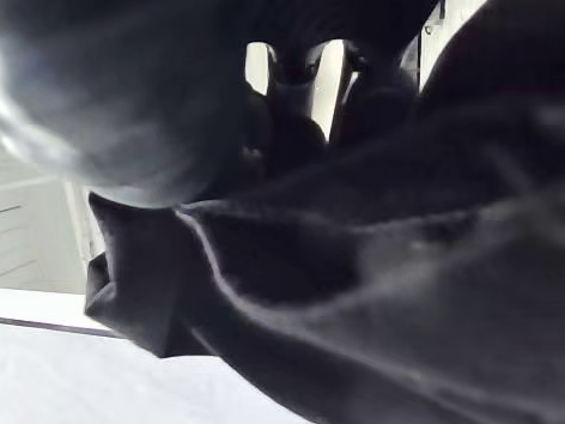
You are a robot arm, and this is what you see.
**Question:** What's the distance from my viewpoint to the surface at (463, 62)? No need to be exact.
**Answer:** about 90 mm

**Question:** Who's closer to the camera, the surface at (492, 104) or the surface at (122, 115)?
**Answer:** the surface at (122, 115)

**Question:** Depth estimate for the surface at (451, 280), please. No need to be exact.
**Answer:** about 80 mm

**Question:** At what distance from the camera does the surface at (517, 113) appear? No need to be exact.
**Answer:** about 83 mm

**Question:** Depth of the surface at (523, 109) from the viewer? No need to be exact.
**Answer:** about 82 mm

**Question:** Are the camera and the surface at (421, 16) less than 39 mm apart?
**Answer:** no

**Question:** How far apart are the surface at (451, 280) and the surface at (421, 16) in real space, point to point? No need to be exact.
**Answer:** about 55 mm

